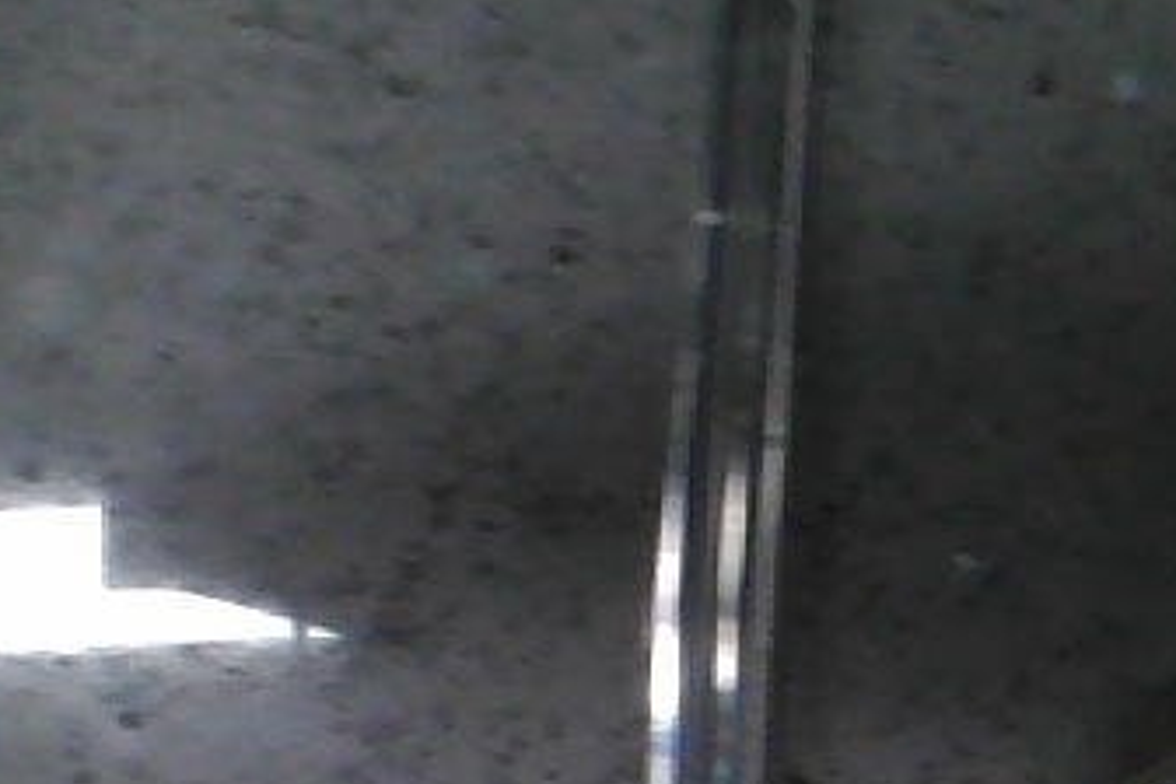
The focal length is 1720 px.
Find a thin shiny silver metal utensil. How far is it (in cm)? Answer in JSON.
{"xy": [708, 614], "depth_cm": 19.8}
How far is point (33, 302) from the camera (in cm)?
18.7
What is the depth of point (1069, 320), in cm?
19.6
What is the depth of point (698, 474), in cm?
19.5
